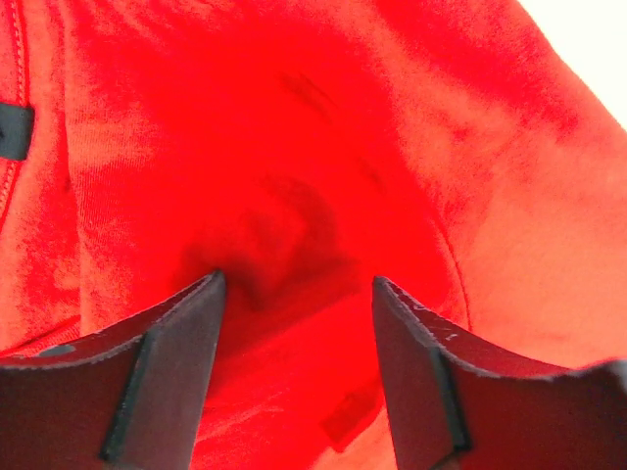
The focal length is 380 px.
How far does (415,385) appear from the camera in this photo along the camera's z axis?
3.43 inches

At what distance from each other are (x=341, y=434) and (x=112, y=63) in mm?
160

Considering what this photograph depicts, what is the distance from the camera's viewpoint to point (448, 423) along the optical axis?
66 mm

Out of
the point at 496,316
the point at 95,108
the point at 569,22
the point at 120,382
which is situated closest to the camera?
the point at 120,382

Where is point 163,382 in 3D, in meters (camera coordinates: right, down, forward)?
(-0.036, 0.035, 0.092)

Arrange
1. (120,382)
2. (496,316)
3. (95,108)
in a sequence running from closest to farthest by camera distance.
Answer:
(120,382) < (95,108) < (496,316)

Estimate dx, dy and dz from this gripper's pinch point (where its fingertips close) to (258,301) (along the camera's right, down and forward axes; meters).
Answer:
(-0.015, 0.007, 0.000)

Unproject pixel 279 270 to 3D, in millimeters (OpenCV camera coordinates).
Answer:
(-12, 13, 148)

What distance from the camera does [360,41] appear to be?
0.411 ft

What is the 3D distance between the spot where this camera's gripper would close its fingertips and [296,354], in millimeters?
32

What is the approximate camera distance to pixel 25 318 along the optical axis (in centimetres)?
13.5

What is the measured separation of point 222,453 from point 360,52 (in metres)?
0.165

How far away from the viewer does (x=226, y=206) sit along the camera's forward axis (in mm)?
136

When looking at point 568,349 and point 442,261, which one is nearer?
point 442,261

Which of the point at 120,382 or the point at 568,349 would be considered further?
the point at 568,349

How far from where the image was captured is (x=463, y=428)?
2.39 inches

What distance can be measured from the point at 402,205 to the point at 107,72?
0.111 meters

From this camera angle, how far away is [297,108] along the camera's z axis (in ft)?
0.439

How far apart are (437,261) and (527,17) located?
96 mm

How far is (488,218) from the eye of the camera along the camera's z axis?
6.48 inches

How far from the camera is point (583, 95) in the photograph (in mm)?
146

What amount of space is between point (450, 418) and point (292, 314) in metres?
0.094

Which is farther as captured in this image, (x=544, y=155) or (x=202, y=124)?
(x=544, y=155)

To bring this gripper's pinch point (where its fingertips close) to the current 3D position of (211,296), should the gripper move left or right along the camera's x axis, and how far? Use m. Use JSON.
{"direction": "left", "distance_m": 0.028}

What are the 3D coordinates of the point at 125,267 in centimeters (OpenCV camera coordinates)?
(-6.4, 1.0, 13.1)

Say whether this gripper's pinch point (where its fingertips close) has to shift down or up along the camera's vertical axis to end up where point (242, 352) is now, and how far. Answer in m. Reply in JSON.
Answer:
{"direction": "down", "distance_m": 0.027}

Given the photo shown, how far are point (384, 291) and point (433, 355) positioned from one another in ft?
0.173
